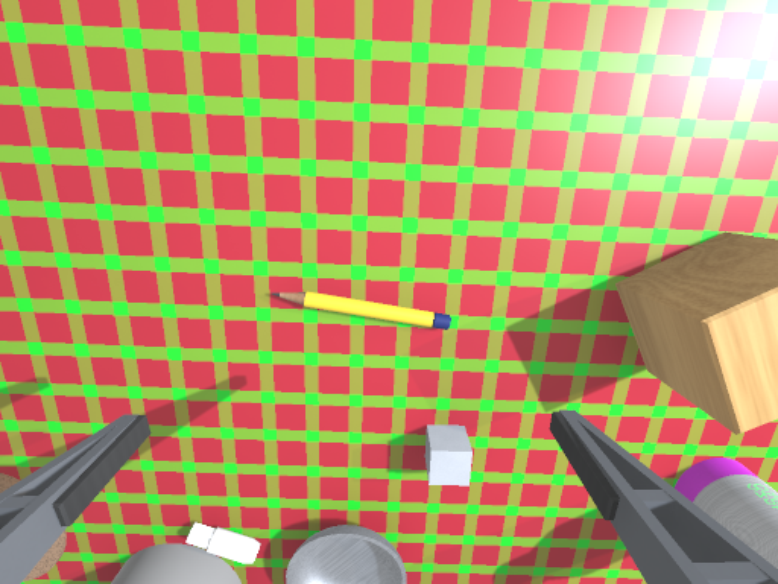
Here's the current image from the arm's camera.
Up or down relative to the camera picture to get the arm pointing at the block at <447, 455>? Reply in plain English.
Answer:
Should be down.
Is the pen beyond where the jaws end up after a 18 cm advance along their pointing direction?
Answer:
no
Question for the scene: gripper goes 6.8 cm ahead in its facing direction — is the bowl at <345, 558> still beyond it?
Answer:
yes
